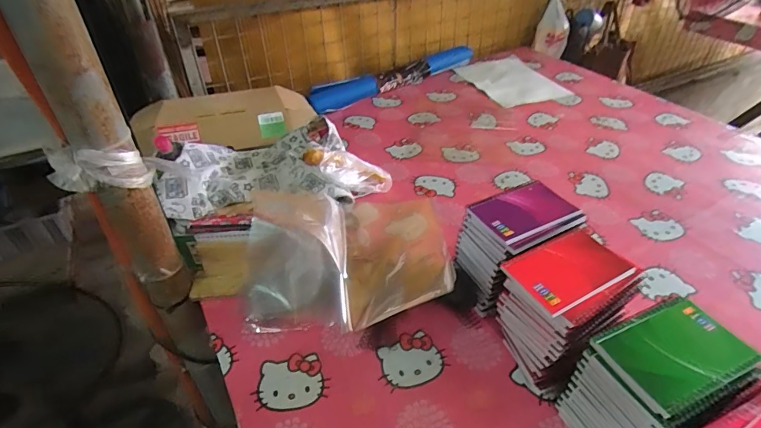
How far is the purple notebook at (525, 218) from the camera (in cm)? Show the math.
Endpoints: (467, 208), (584, 214)
Physical span ≈ 15.8 cm
Span in pixels = √((584 − 467)² + (214 − 208)²) = 117 px
Focal length ≈ 420 px
Depth = focal length × physical span ÷ span in pixels = 420 × 15.8 ÷ 117 = 56.7 cm
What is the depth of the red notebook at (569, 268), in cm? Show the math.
Endpoints: (501, 265), (636, 270)
Physical span ≈ 15.6 cm
Span in pixels = √((636 − 501)² + (270 − 265)²) = 135 px
Depth = focal length × physical span ÷ span in pixels = 420 × 15.6 ÷ 135 = 48.5 cm
